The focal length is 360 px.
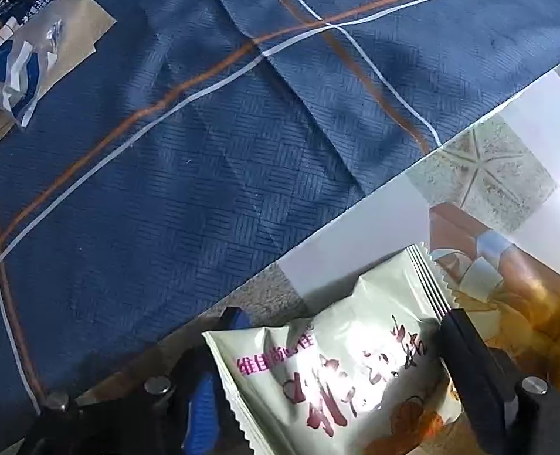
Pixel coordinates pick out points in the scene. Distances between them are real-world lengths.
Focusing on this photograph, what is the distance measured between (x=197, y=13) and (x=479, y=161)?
0.556ft

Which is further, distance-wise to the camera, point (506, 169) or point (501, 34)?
point (501, 34)

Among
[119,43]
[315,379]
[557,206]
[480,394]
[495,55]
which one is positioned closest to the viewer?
[480,394]

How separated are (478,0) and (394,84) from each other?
0.334 ft

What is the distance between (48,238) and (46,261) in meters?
0.01

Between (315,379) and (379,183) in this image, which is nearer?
(315,379)

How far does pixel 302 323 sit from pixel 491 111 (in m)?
0.13

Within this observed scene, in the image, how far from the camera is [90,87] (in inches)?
6.65

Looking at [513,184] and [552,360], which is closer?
[552,360]

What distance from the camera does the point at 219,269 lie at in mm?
131

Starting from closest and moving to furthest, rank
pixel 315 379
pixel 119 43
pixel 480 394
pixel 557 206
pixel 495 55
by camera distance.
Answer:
pixel 480 394 → pixel 315 379 → pixel 557 206 → pixel 495 55 → pixel 119 43

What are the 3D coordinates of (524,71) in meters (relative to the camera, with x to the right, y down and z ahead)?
(0.127, -0.084, 0.146)

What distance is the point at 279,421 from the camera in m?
0.09

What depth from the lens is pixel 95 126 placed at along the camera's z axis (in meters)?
0.16

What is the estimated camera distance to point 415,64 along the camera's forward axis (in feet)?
0.50

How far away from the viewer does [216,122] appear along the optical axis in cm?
15.1

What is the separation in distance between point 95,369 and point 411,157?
0.15 m

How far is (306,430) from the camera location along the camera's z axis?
89mm

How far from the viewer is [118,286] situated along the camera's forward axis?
0.13 meters

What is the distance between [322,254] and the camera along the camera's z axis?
0.13 m

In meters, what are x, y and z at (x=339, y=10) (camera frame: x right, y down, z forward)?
(0.028, -0.116, 0.167)

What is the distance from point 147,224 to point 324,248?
0.07m

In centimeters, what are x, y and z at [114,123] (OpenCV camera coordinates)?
(-8.2, -4.9, 15.8)
